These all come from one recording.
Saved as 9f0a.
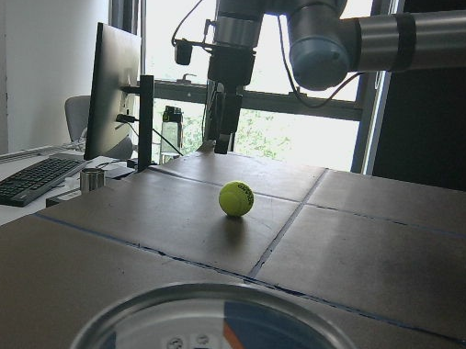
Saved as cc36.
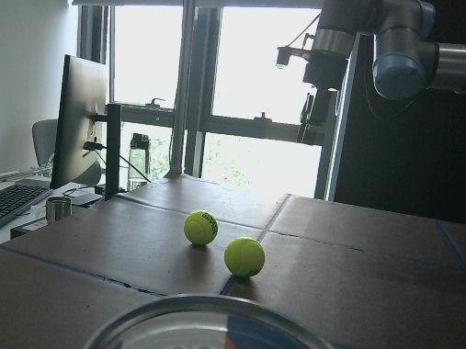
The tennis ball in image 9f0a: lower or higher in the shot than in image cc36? higher
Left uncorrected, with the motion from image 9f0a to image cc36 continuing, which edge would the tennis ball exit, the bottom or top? bottom
